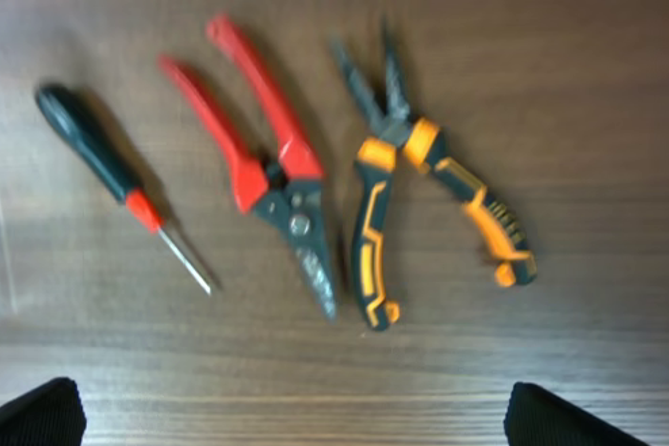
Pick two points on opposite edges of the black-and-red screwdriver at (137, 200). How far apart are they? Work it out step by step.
Real span ≈ 14.6 cm
Edge pixels: (44, 84), (211, 292)
Span in the image = √((211 − 44)² + (292 − 84)²) = 267 px
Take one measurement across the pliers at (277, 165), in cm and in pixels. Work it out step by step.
Real span ≈ 4.7 cm
Edge pixels: (233, 190), (310, 148)
Span in the image = √((310 − 233)² + (190 − 148)²) = 88 px
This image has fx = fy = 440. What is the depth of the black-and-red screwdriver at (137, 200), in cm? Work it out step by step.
Depth = focal length × real span / span in the image = 440 × 14.6 / 267 = 24.1 cm
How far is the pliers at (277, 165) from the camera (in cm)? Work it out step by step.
Depth = focal length × real span / span in the image = 440 × 4.7 / 88 = 23.5 cm
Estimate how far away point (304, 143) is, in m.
0.229
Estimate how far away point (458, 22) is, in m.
0.227
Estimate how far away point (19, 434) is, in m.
0.074
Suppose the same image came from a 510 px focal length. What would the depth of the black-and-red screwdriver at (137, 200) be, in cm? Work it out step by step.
Depth = focal length × real span / span in the image = 510 × 14.6 / 267 = 27.9 cm
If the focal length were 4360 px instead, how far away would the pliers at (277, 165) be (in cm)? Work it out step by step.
Depth = focal length × real span / span in the image = 4360 × 4.7 / 88 = 232.9 cm
